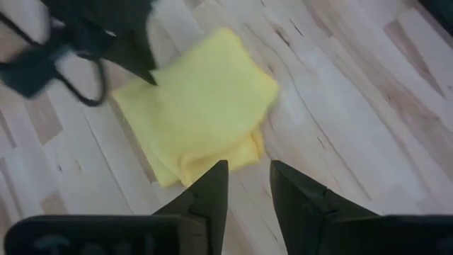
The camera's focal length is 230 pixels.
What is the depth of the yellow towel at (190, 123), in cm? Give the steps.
True size ≈ 19.0 cm
Opposite edges: (143, 151), (270, 76)
Size in the image = √((270 - 143)² + (151 - 76)²) = 147 px
Distance from the camera = focal length × true size / size in the image = 230 × 19.0 / 147 = 29.7 cm
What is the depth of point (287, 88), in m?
0.289
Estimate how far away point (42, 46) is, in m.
0.170
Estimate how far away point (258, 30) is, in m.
0.304
